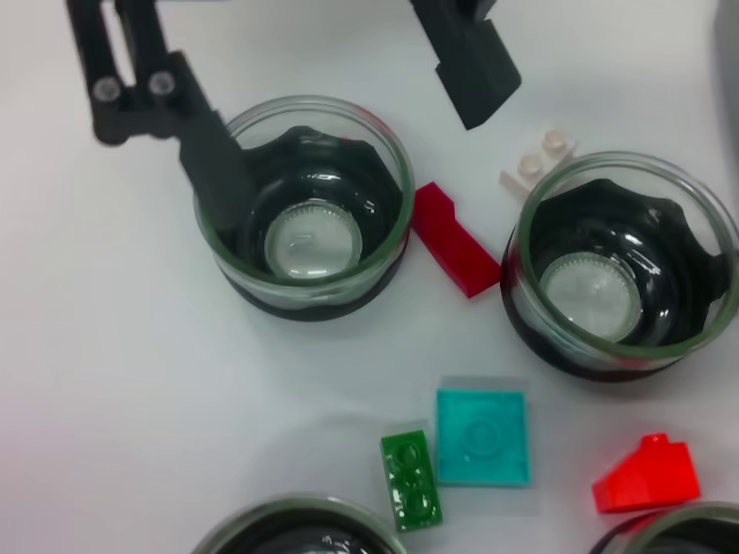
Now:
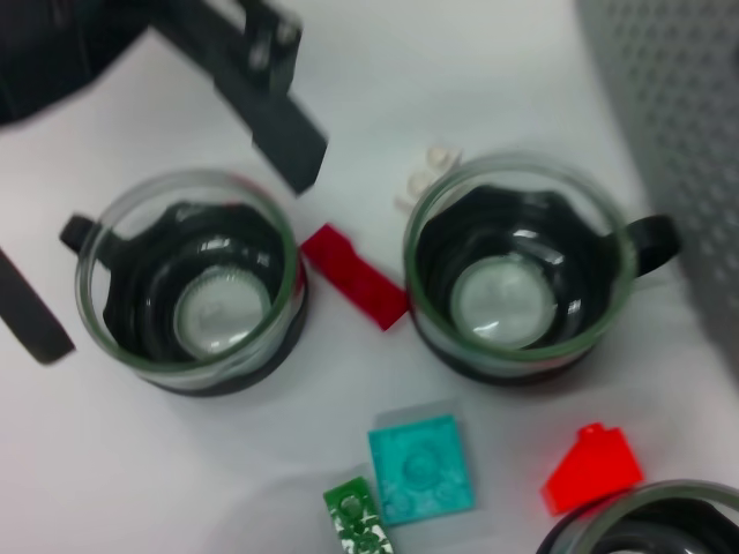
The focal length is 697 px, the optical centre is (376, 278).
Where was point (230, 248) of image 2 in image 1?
[340, 184]
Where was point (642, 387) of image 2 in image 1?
[710, 410]
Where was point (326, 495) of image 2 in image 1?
[384, 440]
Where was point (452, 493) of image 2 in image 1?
[507, 467]
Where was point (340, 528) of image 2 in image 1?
[391, 475]
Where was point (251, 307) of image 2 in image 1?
[341, 245]
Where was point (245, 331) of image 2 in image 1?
[333, 268]
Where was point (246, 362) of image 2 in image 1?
[339, 294]
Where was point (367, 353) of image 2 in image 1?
[447, 316]
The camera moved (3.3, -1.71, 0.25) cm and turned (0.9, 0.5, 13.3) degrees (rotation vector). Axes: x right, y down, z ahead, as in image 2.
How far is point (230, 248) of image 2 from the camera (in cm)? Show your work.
Same point in image 1: (340, 184)
Lens distortion: small
Corrected for the turn = (340, 184) rotated by (-0.9, -0.5, -13.3) degrees = (315, 206)
Shift in x = 315 − 230 = 85 px
Pixels from centre = 315 − 376 = -61 px
Depth = (focal length × move right − pixels from centre × move ahead) / shift = (697 × 3.3 − (-61) × 0.25) / 85 = (2300.1 − (-15.25)) / 85 = 2315.35 / 85 = 27.2 cm
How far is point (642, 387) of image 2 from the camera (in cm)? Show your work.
Same point in image 1: (710, 410)
Lens distortion: small
Corrected for the turn = (710, 410) rotated by (-0.9, -0.5, -13.3) degrees = (726, 341)
Shift in x = 726 − 642 = 84 px
Pixels from centre = 726 − 376 = 350 px
Depth = (focal length × move right − pixels from centre × move ahead) / shift = (697 × 3.3 − 350 × 0.25) / 84 = (2300.1 − 87.5) / 84 = 2212.6 / 84 = 26.3 cm
